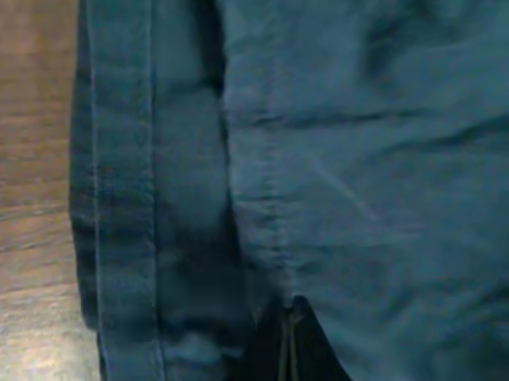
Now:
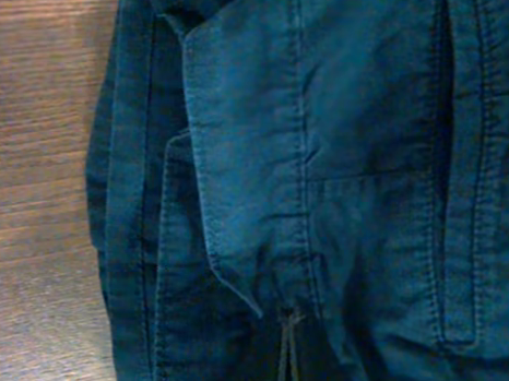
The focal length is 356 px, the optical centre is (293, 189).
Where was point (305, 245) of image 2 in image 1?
hidden
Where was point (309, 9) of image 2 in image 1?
out of view
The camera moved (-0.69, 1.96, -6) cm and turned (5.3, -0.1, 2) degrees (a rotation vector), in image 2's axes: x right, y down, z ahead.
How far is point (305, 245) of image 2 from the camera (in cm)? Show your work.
Same point in image 1: hidden, so can't triangulate
Depth ≈ 15.0 cm
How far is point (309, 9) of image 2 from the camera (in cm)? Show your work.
Same point in image 1: out of view, so can't triangulate
Depth ≈ 14.1 cm
